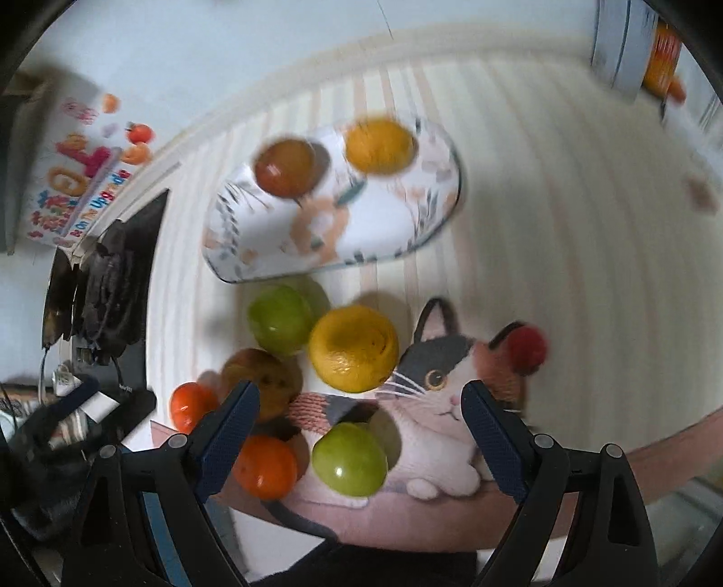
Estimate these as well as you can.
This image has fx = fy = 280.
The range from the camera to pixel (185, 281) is 33.0 centimetres.
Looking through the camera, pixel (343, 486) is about 16.8 centimetres away.
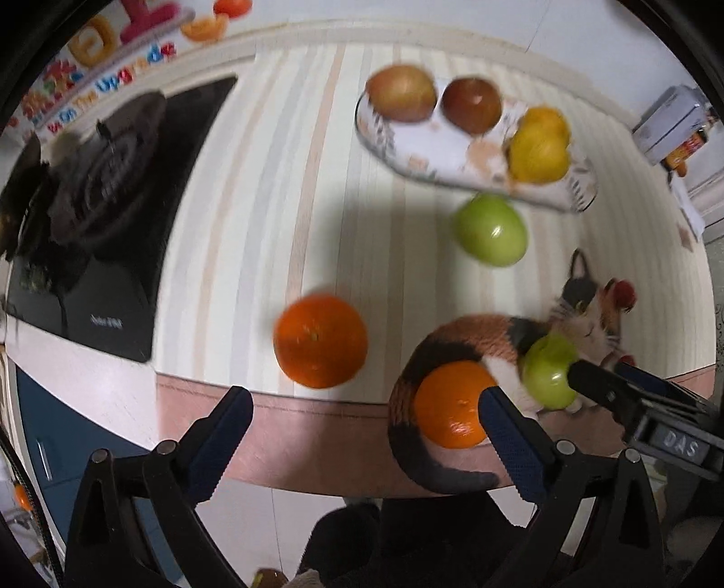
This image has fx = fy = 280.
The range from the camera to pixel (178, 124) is 25.5 centimetres.
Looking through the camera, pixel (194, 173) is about 24.3 centimetres away.
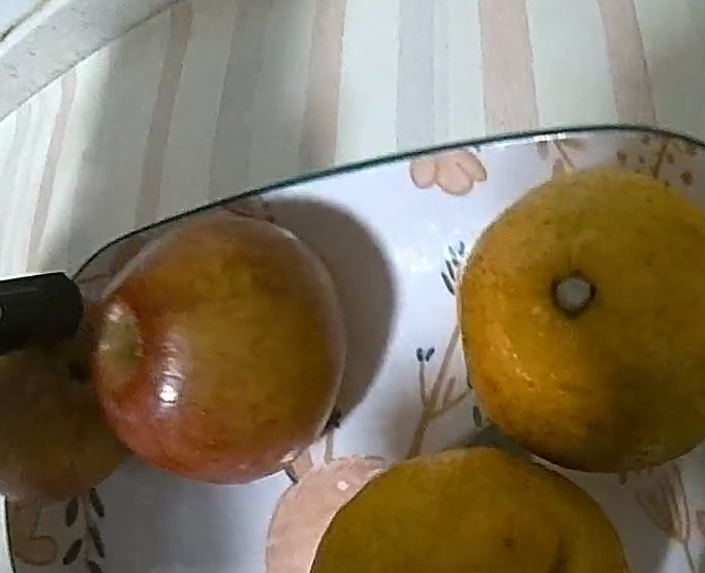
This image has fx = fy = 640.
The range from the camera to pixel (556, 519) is 9.4 centimetres.
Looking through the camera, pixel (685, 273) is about 9.4 centimetres away.
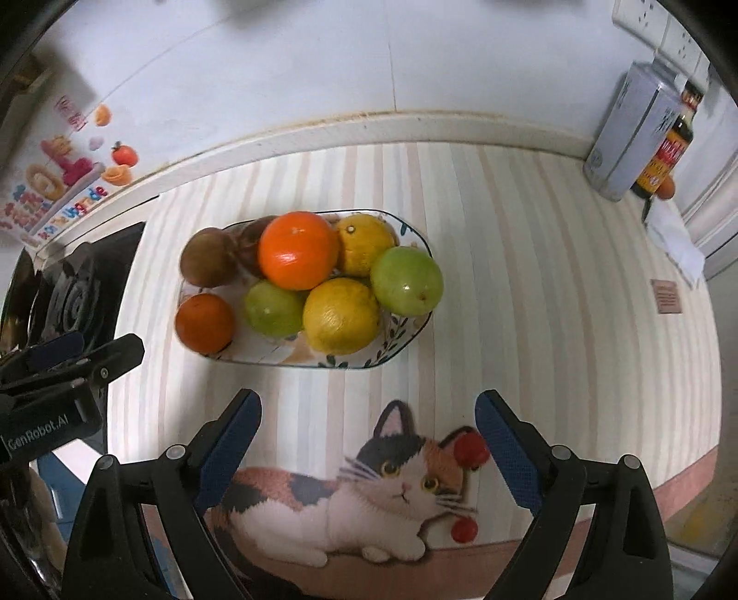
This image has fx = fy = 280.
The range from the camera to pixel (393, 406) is 24.7 centimetres.
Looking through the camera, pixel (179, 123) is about 27.7 centimetres away.
